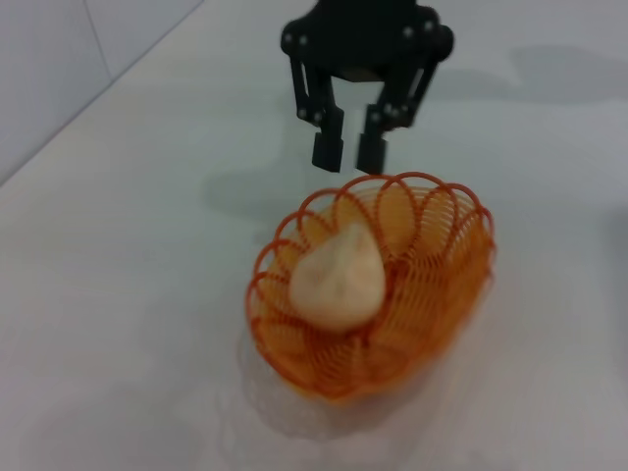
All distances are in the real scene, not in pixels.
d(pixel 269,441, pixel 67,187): 311 millimetres
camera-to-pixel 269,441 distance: 322 millimetres
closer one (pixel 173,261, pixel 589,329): pixel 589,329
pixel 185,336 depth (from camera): 382 millimetres
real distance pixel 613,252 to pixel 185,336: 289 millimetres
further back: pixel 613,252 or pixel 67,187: pixel 67,187
